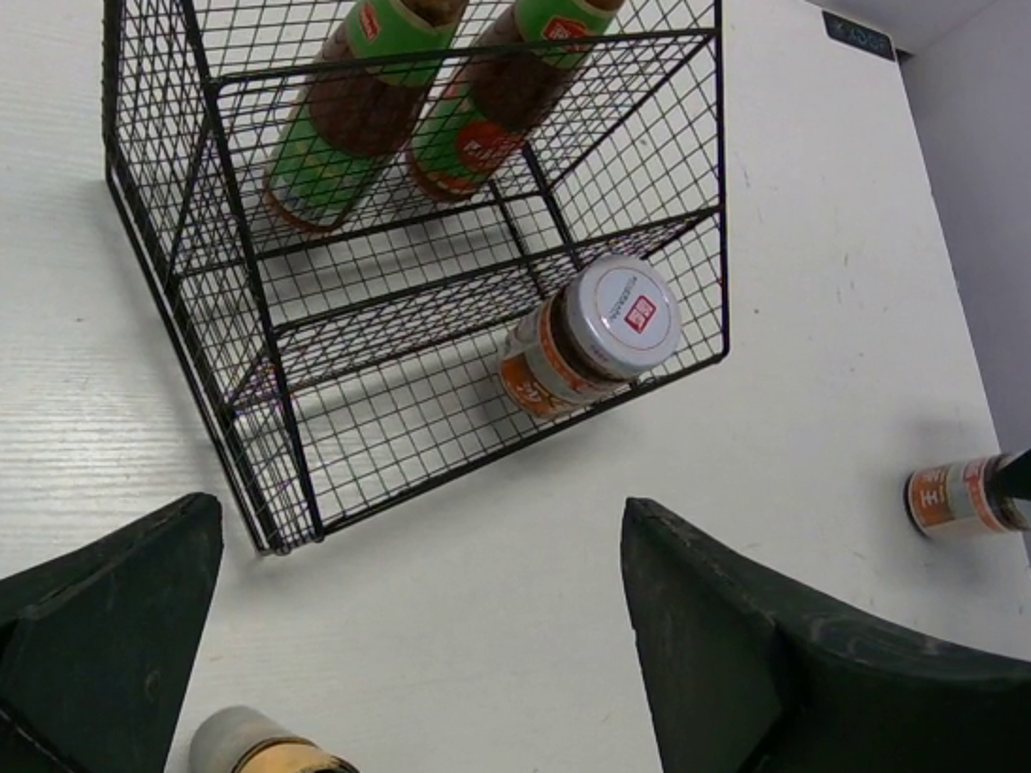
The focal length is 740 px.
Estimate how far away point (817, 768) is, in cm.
7.0
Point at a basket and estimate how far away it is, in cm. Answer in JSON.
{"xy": [338, 353], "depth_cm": 40.8}
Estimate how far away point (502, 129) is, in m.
0.382
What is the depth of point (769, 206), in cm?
64.0
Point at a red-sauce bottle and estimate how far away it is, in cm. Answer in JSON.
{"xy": [498, 98], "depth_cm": 36.3}
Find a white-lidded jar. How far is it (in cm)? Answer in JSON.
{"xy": [605, 330], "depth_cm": 35.7}
